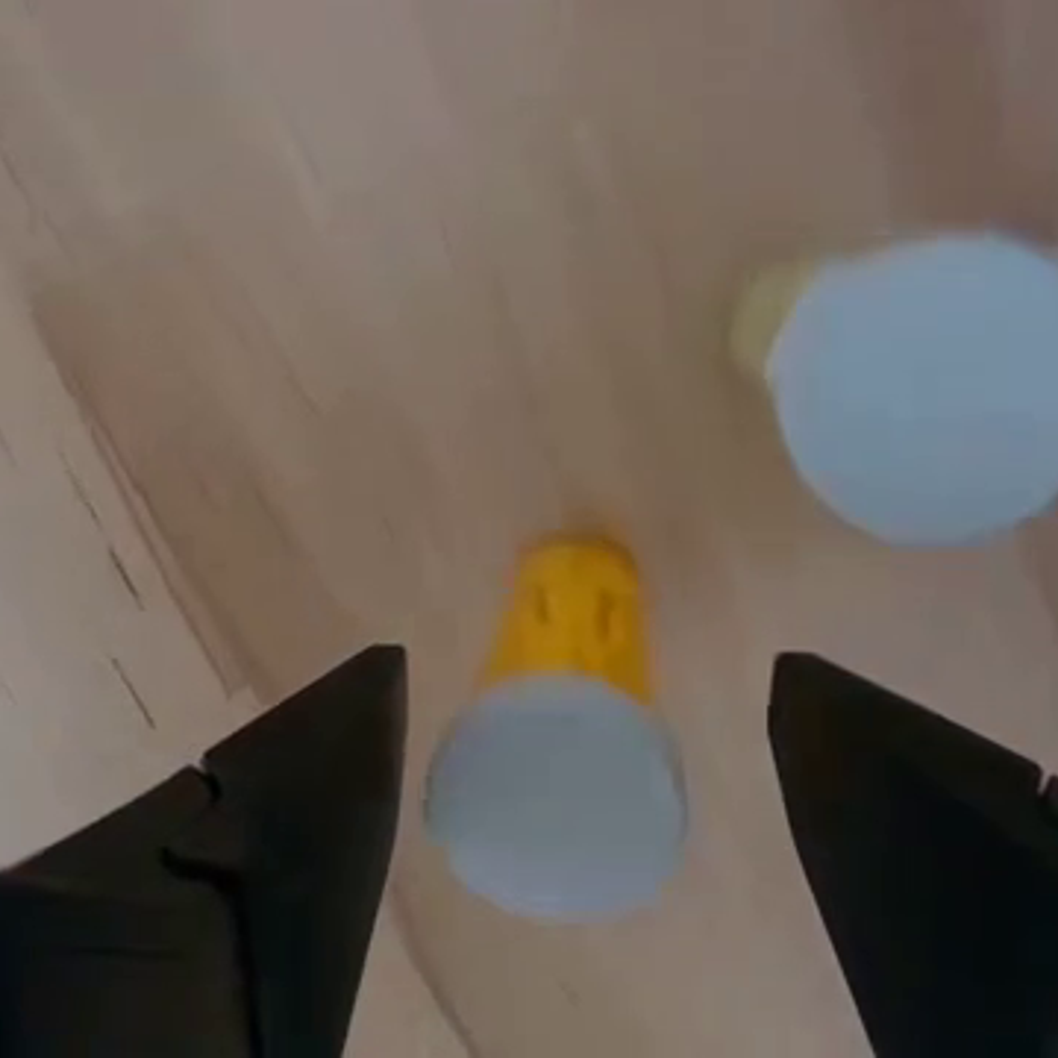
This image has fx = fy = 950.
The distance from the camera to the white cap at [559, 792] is 9 cm.
